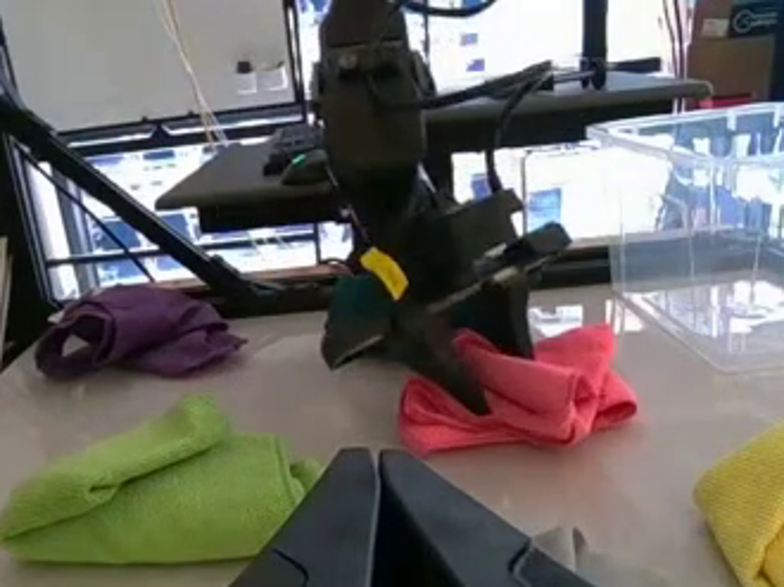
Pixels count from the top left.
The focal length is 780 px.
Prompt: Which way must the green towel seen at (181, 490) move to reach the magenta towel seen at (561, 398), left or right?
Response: Right.

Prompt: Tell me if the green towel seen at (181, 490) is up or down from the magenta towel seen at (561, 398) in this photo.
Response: Down.

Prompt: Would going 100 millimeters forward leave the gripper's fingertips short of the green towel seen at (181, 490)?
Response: Yes.

